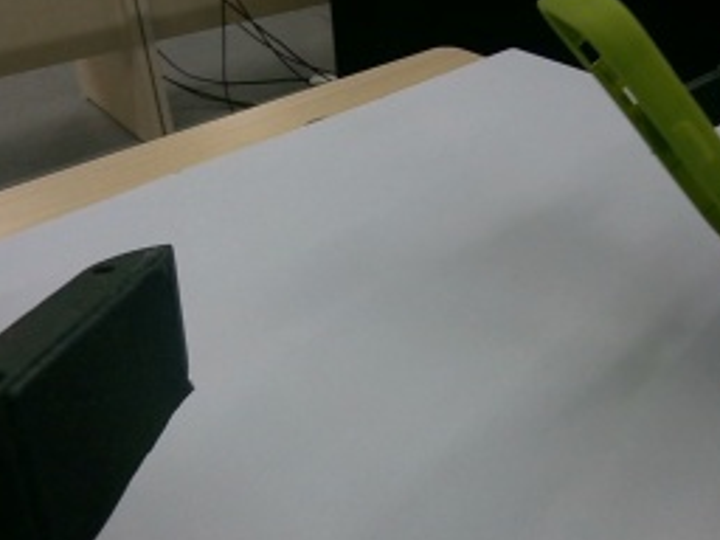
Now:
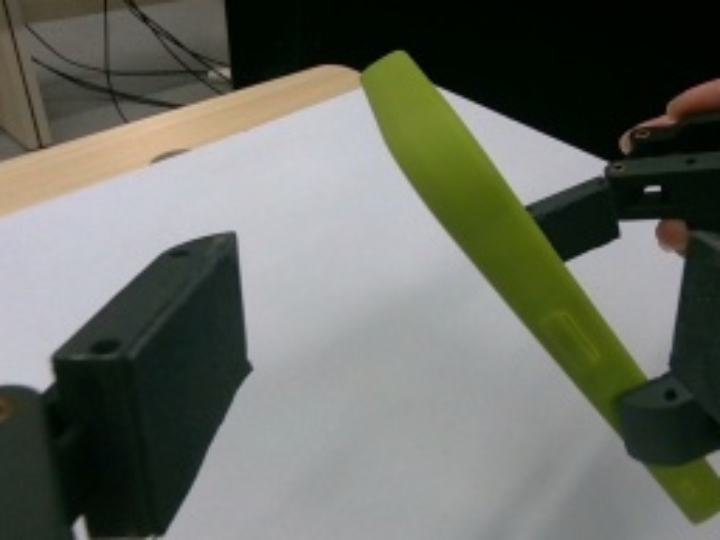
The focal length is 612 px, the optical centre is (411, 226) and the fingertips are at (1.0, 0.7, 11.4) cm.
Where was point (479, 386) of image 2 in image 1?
[608, 270]
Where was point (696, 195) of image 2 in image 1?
out of view
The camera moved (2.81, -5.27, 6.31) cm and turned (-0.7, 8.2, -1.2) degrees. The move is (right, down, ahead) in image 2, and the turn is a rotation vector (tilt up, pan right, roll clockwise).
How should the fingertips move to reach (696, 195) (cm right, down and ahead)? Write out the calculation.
Match in image 1: out of view, so can't triangulate
Depth ≈ 20.4 cm
Right of the camera = (x - centre x) · depth / focal length = (696 - 411) · 20.4 / 612 = 9.5 cm
Down from the camera = (y - centre y) · depth / focal length = (195 - 226) · 20.4 / 612 = -1.0 cm
Offset = (right, down, depth) - fingertips = (9.5, -1.0, 20.4) - (1.0, 0.7, 11.4) = (8.5, -1.7, 9.0) cm
If I closed now, would that point be between the fingertips? no
